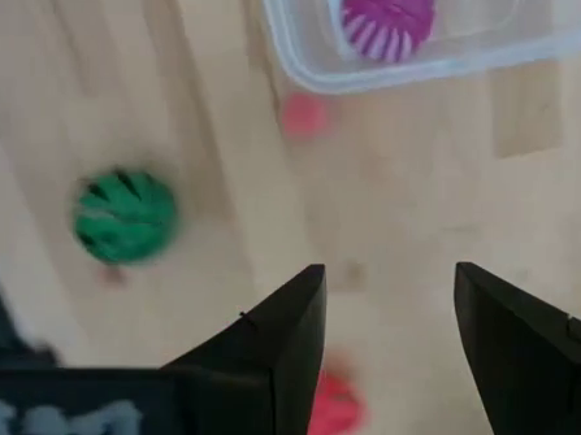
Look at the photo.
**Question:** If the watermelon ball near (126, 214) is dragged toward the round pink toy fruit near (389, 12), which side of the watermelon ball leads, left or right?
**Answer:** Right.

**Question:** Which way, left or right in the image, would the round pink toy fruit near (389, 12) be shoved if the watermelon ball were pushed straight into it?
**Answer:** Right.

